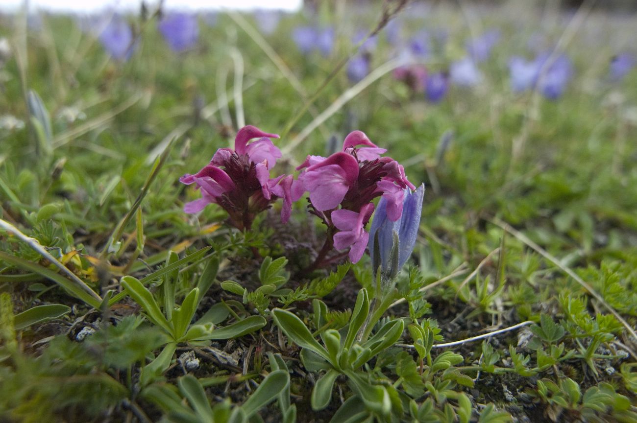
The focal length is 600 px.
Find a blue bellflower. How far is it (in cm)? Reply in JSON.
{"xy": [397, 228], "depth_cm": 18.5}
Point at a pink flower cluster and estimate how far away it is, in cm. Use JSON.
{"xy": [317, 177], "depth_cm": 17.6}
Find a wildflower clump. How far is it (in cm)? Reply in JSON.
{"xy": [244, 180], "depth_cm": 19.3}
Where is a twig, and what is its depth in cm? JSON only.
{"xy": [477, 336], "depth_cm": 20.6}
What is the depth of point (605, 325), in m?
0.20
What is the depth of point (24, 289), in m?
0.20
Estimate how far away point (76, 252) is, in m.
0.19
